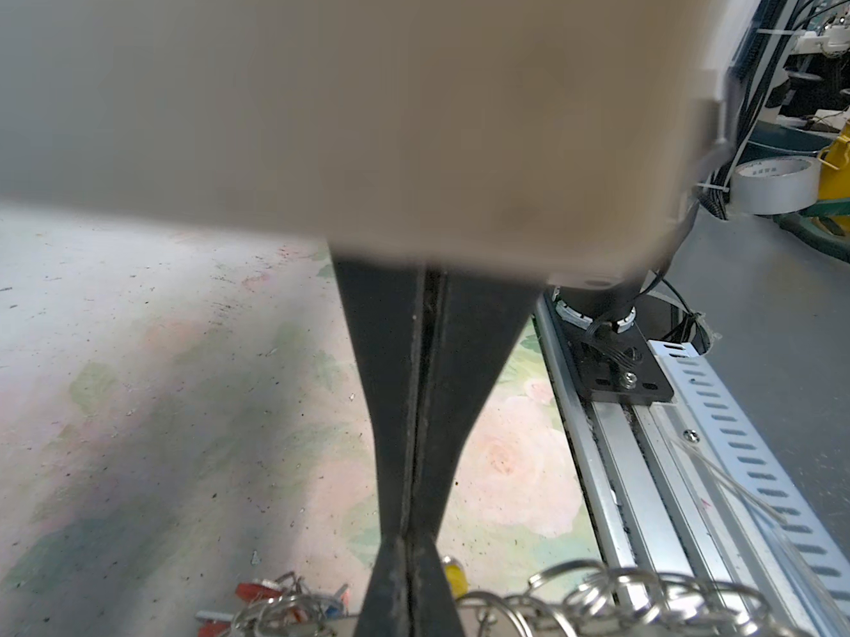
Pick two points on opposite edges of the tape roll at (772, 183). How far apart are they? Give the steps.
Physical size ≈ 7.7 cm
Edges: (775, 157), (775, 213)
Size in pixels = 213 - 157 = 56 px
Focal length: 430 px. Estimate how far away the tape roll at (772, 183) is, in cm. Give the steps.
Distance = focal length · physical size / size in pixels = 430 · 7.7 / 56 = 59.1 cm
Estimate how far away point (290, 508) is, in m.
0.24
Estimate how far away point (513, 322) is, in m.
0.07
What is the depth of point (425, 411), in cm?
7.4
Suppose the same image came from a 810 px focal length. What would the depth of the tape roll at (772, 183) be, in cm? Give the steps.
Distance = focal length · physical size / size in pixels = 810 · 7.7 / 56 = 111.4 cm
